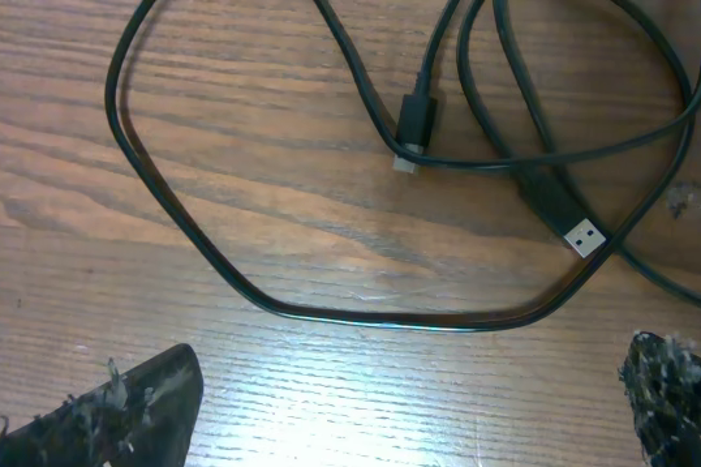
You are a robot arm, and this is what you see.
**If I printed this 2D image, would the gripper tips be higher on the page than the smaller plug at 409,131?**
no

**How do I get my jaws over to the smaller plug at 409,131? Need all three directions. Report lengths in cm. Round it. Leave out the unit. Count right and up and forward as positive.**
(+0, +3, +12)

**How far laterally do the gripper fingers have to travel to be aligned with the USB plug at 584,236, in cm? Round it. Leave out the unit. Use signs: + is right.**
+8

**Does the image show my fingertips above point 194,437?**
yes

